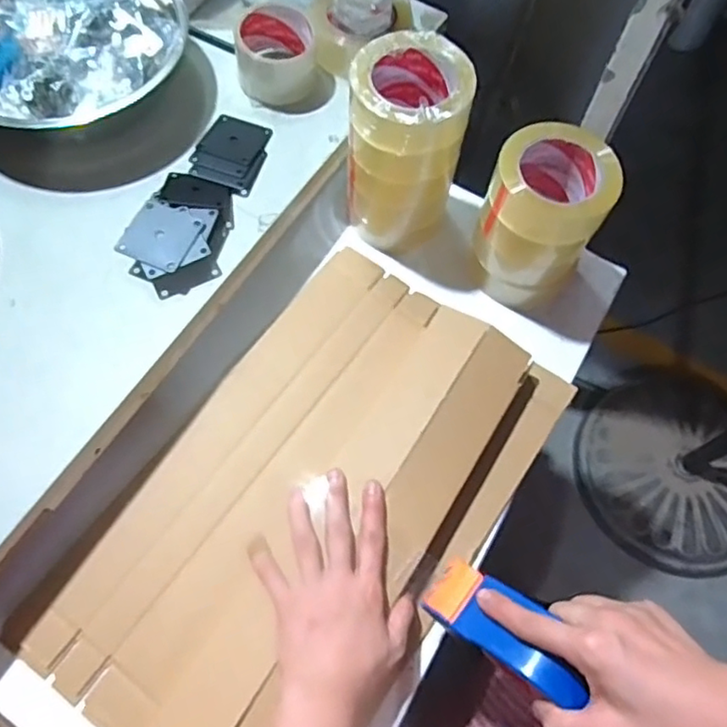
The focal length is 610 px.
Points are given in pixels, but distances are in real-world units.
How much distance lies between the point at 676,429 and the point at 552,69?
89.0 cm

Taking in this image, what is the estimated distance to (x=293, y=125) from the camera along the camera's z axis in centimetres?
66.4

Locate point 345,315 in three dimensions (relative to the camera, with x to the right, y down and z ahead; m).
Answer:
(-0.020, -0.052, 0.659)

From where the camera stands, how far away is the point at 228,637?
0.50m

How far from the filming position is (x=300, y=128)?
2.174ft

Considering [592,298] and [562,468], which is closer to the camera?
[592,298]

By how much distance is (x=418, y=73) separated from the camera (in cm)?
58.9

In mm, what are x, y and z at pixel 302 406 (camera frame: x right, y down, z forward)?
(-62, 43, 619)

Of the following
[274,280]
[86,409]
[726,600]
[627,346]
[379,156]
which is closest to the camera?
[86,409]

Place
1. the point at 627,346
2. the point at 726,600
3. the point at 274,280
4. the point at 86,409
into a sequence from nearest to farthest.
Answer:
1. the point at 86,409
2. the point at 274,280
3. the point at 726,600
4. the point at 627,346

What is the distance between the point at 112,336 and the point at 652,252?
1.39m

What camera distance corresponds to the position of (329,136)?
25.81 inches

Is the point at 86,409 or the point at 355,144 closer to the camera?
the point at 86,409

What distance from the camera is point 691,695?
0.37 metres

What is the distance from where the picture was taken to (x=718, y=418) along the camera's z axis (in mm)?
1408

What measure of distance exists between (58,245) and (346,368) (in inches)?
11.87

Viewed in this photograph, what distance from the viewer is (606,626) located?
0.40m

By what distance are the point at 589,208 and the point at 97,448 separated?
1.651 ft

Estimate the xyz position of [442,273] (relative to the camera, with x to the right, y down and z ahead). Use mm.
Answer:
(96, -109, 737)

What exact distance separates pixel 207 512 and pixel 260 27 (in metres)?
0.51

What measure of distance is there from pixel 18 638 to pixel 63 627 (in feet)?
0.13

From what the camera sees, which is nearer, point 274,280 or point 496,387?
point 496,387

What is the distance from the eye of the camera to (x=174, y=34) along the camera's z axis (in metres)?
0.63
